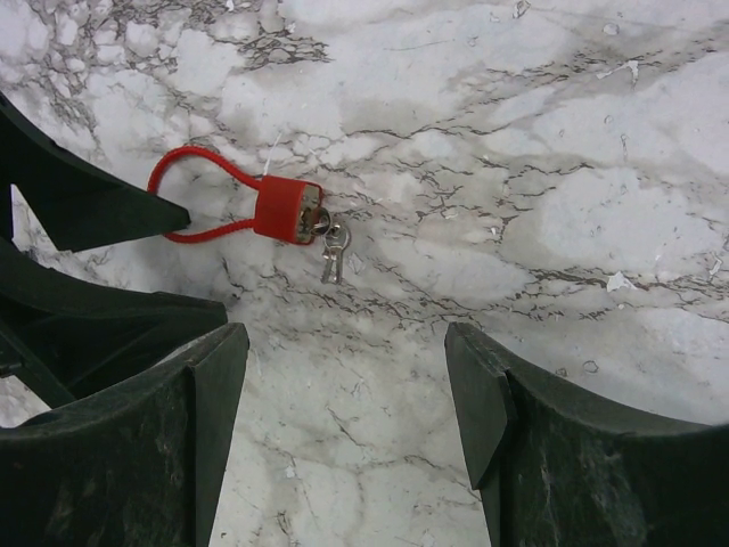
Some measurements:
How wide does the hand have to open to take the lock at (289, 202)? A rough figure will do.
Just about 3 cm.
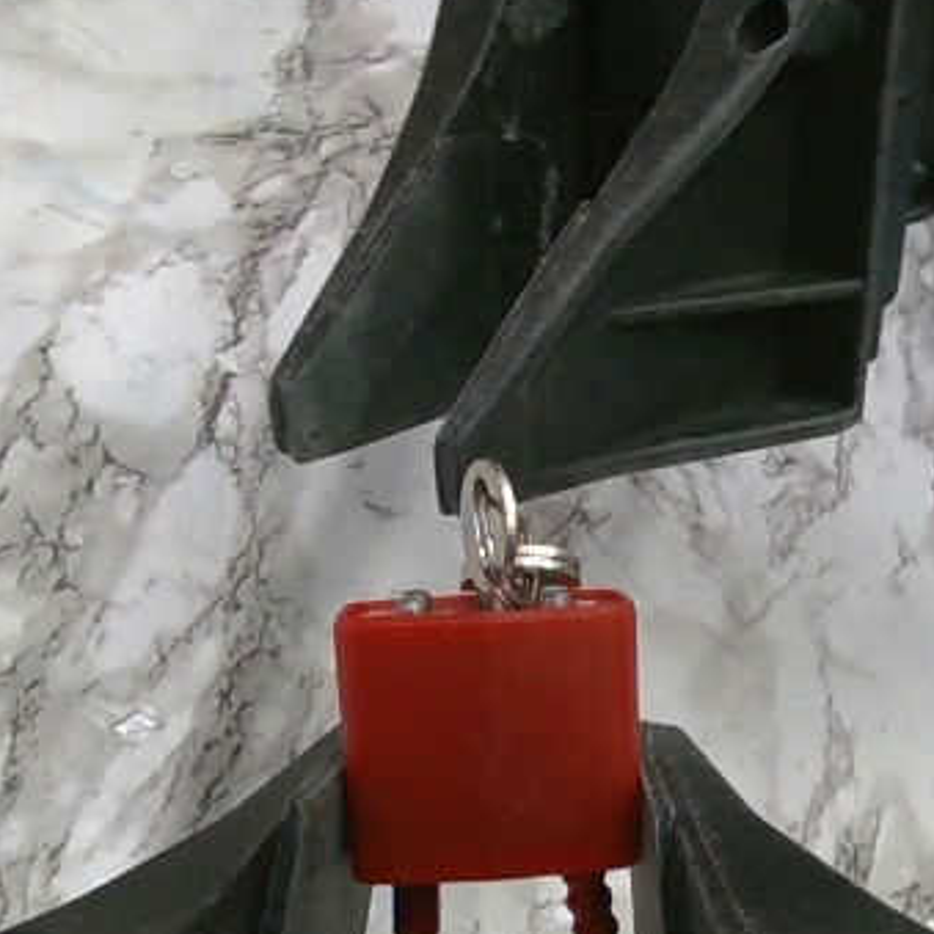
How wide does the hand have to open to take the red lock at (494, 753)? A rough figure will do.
Just about 3 cm.
